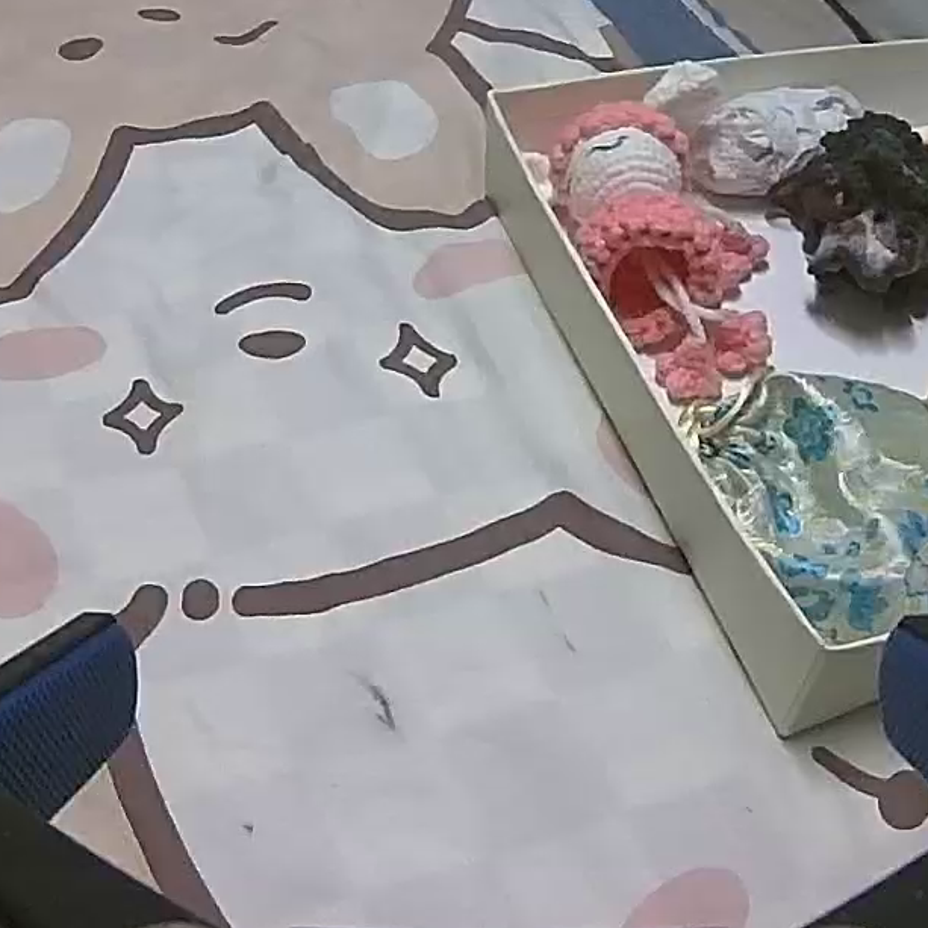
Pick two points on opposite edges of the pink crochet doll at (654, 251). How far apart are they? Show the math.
Real size ≈ 4.8 cm
Endpoints: (601, 288), (712, 212)
Size in the image = sqrt((712 - 601)^2 + (288 - 212)^2) = 135 px
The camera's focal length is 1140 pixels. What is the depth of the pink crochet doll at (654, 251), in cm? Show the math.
Depth = focal length * real size / size in the image = 1140 * 4.8 / 135 = 40.5 cm
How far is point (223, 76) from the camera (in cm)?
51.8
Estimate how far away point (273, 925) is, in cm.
25.8
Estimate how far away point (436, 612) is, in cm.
33.3
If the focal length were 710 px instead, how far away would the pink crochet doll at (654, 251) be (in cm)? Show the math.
Depth = focal length * real size / size in the image = 710 * 4.8 / 135 = 25.2 cm
